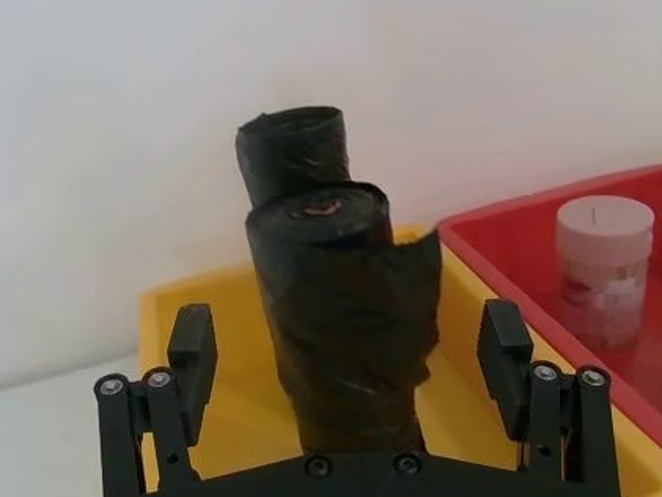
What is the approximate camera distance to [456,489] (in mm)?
110

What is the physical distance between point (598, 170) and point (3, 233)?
1.389ft

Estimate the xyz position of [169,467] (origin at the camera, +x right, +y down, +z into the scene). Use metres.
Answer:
(-0.036, 0.049, 0.135)

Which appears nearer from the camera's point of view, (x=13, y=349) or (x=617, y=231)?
(x=617, y=231)

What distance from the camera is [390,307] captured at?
0.191 meters

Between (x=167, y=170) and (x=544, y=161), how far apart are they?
27.6cm

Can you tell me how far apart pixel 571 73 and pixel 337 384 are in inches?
13.27

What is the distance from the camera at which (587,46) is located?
440 millimetres

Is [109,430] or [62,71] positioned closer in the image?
[109,430]

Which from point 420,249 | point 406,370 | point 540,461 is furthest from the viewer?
point 406,370

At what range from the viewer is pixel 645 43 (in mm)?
452

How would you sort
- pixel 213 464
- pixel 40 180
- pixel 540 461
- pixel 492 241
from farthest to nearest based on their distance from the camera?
1. pixel 492 241
2. pixel 40 180
3. pixel 213 464
4. pixel 540 461

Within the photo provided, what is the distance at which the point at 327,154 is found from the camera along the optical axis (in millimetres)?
271

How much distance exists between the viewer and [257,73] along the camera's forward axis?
376mm

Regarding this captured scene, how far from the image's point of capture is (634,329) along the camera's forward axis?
36.0cm

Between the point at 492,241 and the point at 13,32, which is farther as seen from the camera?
the point at 492,241

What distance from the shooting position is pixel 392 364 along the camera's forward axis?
204 mm

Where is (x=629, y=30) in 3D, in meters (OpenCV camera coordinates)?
(0.213, -0.155, 0.445)

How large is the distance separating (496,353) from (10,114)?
0.297 meters

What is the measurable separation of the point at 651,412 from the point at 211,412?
0.226 metres

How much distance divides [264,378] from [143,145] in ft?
0.513

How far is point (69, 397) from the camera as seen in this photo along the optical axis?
38.6 cm

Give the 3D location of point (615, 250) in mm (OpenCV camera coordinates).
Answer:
(151, 1, 327)
